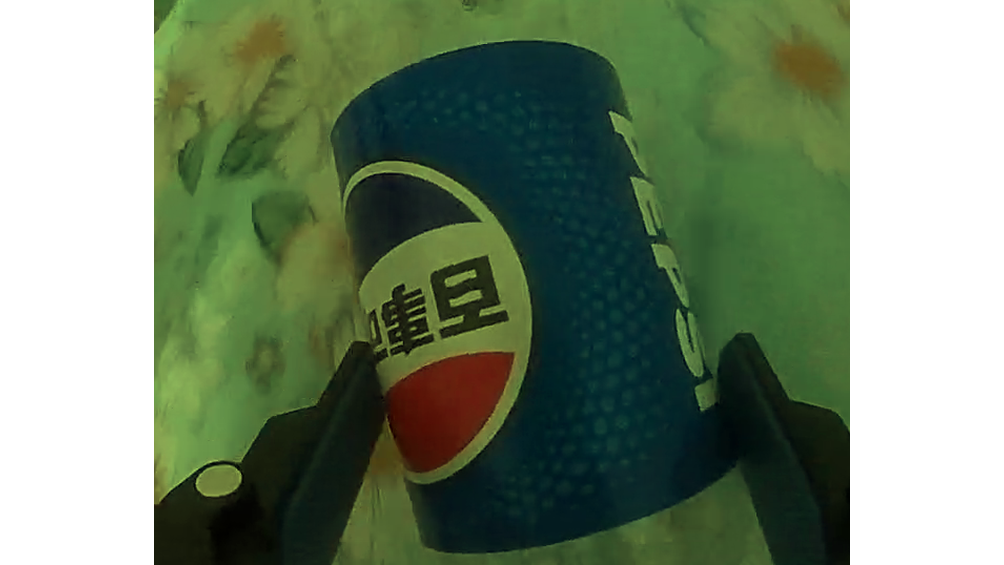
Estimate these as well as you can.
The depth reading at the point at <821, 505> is 7.3 cm.
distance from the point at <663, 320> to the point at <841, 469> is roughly 3.6 cm
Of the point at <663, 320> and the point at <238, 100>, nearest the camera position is the point at <663, 320>.
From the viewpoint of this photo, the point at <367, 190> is 11.1 cm away.
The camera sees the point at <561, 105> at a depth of 10.2 cm.
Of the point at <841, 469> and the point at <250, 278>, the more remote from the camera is the point at <250, 278>.
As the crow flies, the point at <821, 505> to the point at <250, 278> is 19.0 cm.
